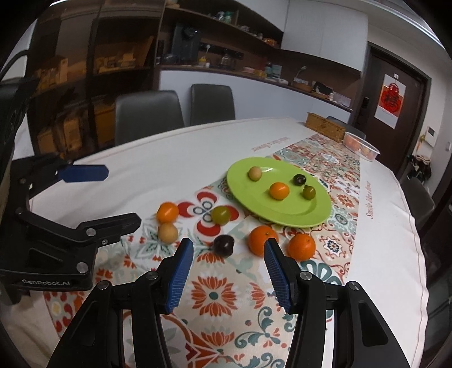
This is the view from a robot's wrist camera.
(1) Is it true that the green plate @ x=295, y=211 is anywhere but the left half of the image?
Solution: Yes.
(2) If the image were mirrored left to right before planning, on which side, left or right, would the green plate @ x=295, y=211 appear?
Solution: Left.
